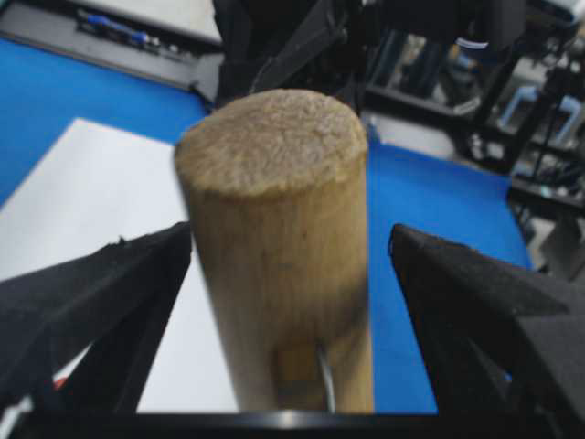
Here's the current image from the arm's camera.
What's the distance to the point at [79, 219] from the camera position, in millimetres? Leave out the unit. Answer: 486
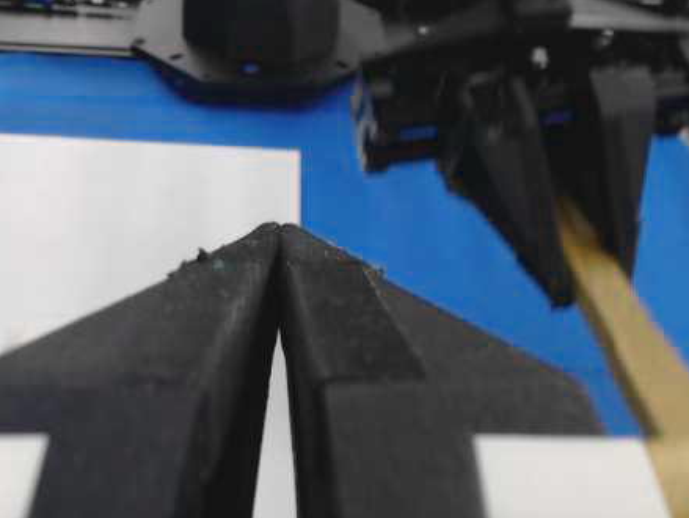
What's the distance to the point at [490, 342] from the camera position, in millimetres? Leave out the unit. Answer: 111
